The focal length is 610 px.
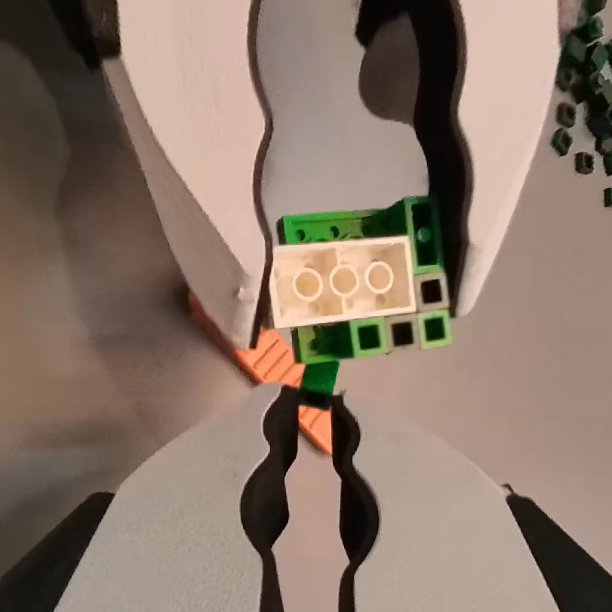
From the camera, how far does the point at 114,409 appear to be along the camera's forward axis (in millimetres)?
172

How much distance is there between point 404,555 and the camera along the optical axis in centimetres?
7.8

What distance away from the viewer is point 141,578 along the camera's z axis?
7.4 centimetres

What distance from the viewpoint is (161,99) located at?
11.1 centimetres

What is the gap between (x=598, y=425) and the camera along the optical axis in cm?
26.9

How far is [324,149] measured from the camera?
0.220 m

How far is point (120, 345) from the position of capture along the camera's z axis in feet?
0.577

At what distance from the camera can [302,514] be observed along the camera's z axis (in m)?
0.193
